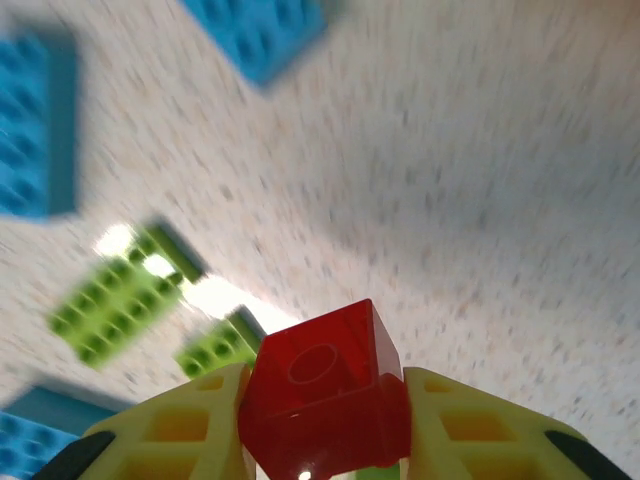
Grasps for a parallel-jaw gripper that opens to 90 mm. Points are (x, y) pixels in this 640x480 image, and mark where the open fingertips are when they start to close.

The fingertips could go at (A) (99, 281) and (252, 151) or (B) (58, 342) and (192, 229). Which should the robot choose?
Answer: B

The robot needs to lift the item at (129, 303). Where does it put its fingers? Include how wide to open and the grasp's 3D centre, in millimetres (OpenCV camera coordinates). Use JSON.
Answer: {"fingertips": [[64, 352], [201, 235]], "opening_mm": 88, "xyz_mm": [-82, 23, 165]}

